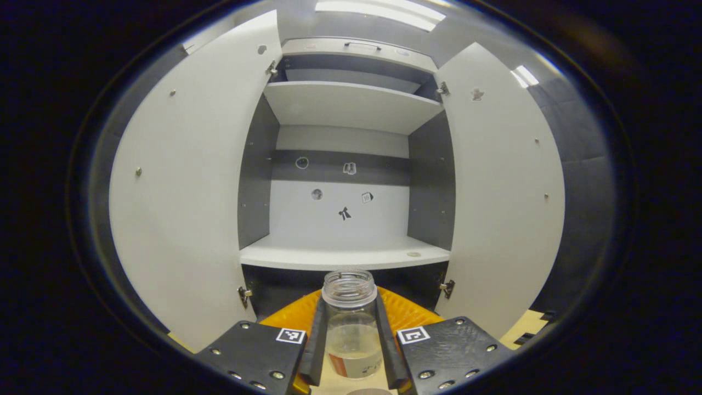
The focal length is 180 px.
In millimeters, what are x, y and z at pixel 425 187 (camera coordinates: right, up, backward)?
(240, 48, -523)

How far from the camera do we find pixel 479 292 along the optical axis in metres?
0.235

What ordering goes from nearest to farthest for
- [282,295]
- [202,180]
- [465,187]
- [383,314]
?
[383,314] < [202,180] < [465,187] < [282,295]

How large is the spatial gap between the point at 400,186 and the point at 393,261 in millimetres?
373

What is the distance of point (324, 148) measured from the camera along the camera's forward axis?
1.915 feet

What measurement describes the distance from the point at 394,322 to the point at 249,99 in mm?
436

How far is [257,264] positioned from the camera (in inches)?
11.24

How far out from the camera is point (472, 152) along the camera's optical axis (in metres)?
0.302

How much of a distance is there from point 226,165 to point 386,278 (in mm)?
617

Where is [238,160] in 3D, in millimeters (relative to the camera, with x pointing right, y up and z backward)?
(-217, 90, -284)

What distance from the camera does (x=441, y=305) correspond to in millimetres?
335

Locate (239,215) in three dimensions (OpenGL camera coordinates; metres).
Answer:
(-0.236, -0.034, -0.319)

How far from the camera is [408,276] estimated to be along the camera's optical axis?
1.770 ft

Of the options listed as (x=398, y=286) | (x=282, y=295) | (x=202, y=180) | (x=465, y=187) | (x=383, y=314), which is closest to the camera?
(x=383, y=314)

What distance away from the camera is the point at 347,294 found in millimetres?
105

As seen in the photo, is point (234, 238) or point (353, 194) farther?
point (353, 194)

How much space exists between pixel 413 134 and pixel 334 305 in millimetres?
662

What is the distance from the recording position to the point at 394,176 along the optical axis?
2.059ft

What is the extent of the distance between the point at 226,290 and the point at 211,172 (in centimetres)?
22.4

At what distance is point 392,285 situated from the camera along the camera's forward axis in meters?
0.556

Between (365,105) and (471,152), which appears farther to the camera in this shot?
(365,105)

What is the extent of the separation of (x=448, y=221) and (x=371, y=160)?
359 millimetres
